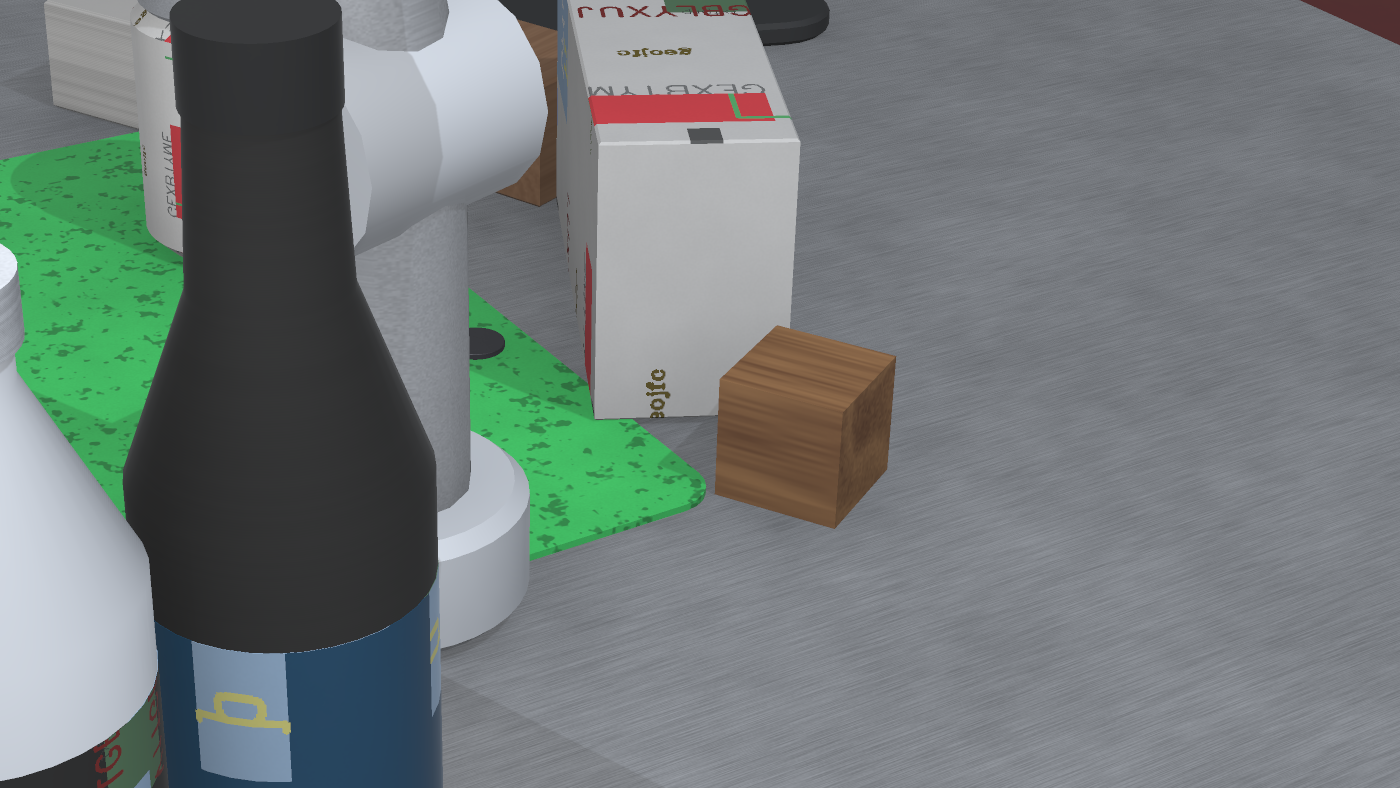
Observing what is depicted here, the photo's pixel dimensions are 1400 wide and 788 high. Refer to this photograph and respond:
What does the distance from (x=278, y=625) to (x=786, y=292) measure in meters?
0.323

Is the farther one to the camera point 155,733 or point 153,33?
point 153,33

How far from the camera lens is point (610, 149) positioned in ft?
2.437

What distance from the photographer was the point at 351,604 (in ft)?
1.574

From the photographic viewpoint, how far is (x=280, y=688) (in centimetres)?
48.3

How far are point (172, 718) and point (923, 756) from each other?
0.728 ft

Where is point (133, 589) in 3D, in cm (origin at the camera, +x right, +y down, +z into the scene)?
(-9.9, 3.4, 44.7)

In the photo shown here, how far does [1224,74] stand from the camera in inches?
41.81

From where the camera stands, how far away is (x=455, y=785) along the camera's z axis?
631mm

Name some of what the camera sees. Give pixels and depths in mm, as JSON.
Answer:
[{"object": "box", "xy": [671, 197], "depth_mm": 753}]

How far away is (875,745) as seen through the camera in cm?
65.1

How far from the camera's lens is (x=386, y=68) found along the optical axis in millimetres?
604

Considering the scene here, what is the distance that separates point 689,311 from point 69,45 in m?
0.329

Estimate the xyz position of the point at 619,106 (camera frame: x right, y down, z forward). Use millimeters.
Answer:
(-24, -86, 766)

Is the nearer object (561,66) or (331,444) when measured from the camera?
(331,444)

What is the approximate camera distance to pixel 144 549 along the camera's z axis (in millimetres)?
461

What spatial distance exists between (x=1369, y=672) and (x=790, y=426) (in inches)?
6.84

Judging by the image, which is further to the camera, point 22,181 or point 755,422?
point 22,181
